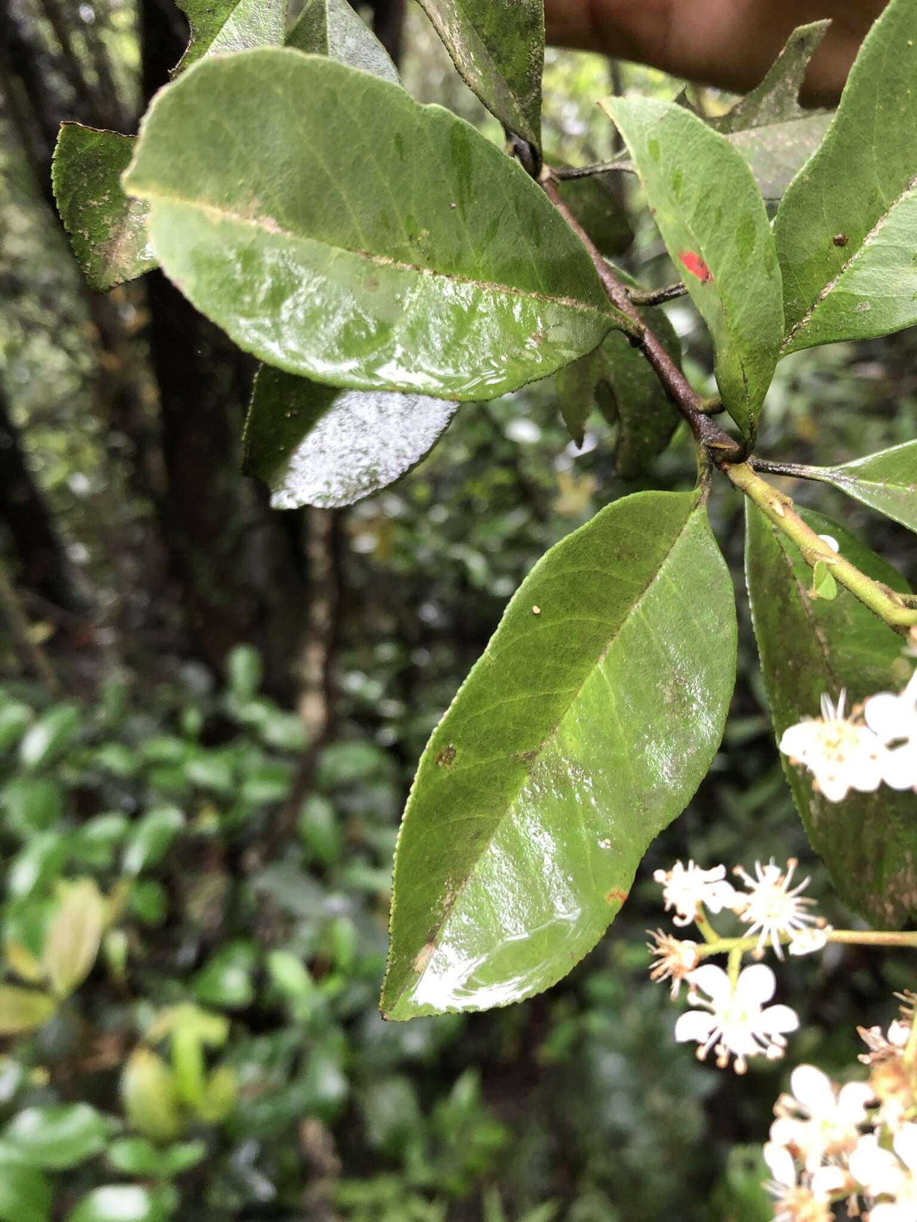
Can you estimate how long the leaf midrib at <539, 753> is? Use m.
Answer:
About 0.066 m.
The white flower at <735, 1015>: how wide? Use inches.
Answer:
About 0.5 in.
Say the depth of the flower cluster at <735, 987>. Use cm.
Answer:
About 11.5 cm.
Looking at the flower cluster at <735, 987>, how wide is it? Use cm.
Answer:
About 2.0 cm.
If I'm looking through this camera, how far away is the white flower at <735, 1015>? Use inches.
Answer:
About 4.5 in.
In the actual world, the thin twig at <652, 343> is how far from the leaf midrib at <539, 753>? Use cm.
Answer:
About 5.4 cm.
